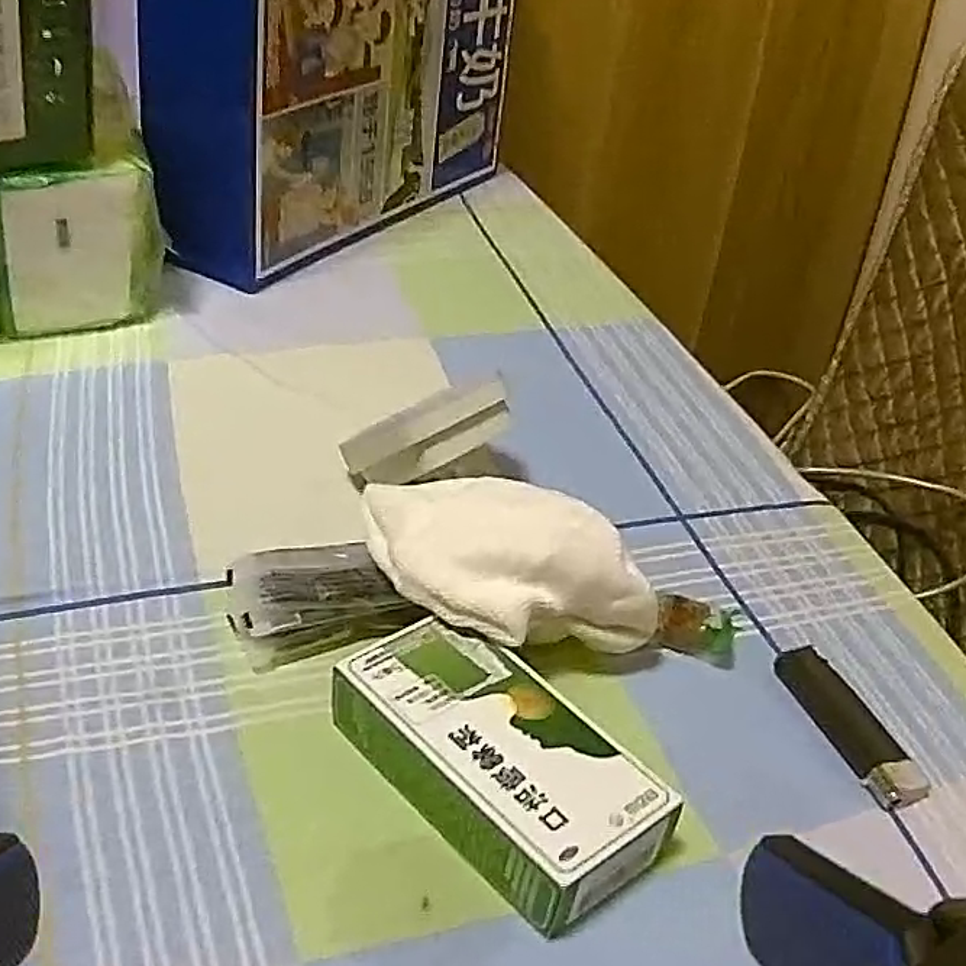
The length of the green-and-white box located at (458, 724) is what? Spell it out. twelve centimetres
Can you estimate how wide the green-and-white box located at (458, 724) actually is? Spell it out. six centimetres
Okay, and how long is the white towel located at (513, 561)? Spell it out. ten centimetres
